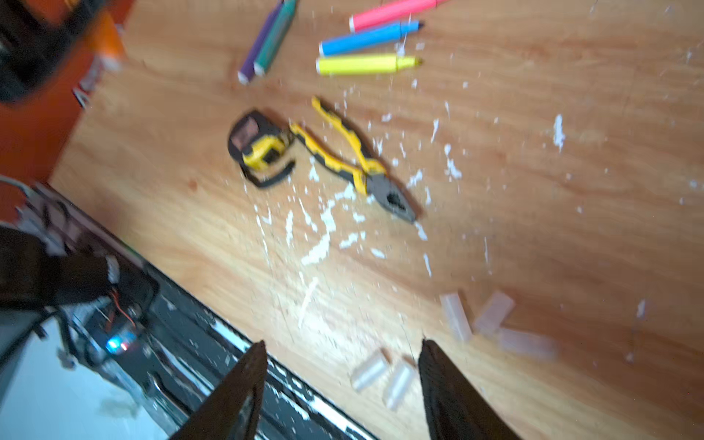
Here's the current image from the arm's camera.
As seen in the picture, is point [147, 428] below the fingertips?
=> Yes
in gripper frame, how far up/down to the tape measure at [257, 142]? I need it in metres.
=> Up by 0.028 m
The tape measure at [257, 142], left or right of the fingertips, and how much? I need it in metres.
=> Left by 0.094 m
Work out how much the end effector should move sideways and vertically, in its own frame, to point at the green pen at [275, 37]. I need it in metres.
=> Left by 0.088 m / up by 0.136 m
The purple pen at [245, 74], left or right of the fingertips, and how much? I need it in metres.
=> Left by 0.129 m
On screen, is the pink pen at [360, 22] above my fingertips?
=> Yes
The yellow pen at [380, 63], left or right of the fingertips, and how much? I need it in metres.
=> Right by 0.044 m
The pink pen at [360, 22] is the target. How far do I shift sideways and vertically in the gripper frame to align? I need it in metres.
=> Right by 0.024 m / up by 0.145 m
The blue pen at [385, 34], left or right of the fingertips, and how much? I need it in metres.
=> Right by 0.051 m
